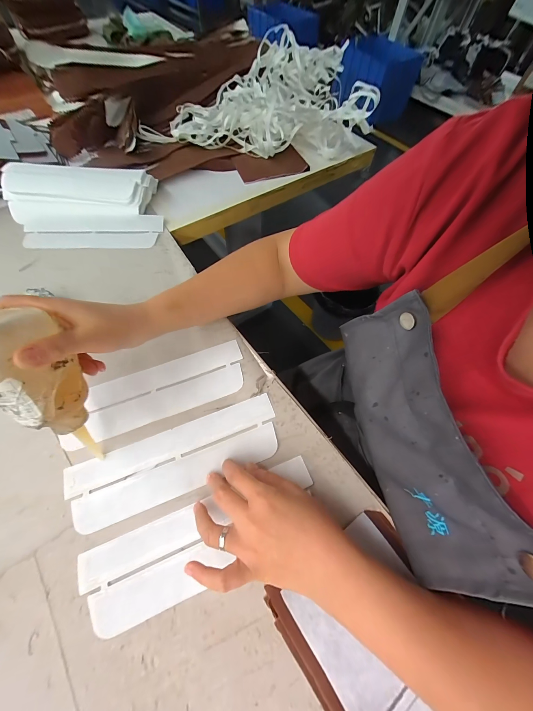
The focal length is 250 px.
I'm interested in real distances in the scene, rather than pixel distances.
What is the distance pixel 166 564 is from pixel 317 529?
0.493 feet

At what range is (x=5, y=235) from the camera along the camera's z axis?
41.6 centimetres

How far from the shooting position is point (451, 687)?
16.0 centimetres

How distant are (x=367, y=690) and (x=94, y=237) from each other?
64.5 cm

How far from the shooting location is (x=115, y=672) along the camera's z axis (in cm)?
20.3

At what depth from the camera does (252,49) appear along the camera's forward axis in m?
0.519

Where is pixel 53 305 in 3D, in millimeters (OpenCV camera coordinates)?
(-191, -45, 224)

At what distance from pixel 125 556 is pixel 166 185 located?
0.582 meters

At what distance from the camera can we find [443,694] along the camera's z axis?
0.524 ft

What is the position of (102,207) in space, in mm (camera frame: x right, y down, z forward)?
(-282, -255, 430)

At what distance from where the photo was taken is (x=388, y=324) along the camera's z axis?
0.723ft

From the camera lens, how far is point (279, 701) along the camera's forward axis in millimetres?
198

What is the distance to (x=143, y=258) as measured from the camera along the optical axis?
39.8 centimetres

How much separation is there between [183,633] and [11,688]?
0.131 meters

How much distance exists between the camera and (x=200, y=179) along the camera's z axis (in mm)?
503

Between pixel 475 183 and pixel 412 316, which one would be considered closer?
pixel 475 183

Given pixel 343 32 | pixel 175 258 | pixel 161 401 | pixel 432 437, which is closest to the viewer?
pixel 432 437

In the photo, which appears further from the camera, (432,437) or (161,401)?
(161,401)

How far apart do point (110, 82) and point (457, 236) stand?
0.752 meters

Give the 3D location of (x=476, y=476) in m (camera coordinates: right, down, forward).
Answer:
(0.134, 0.077, 0.159)

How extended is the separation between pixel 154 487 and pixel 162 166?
0.575 m

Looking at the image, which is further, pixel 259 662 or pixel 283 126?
pixel 283 126

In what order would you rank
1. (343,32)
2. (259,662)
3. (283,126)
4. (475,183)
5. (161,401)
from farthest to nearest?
(343,32) > (283,126) > (161,401) > (259,662) > (475,183)
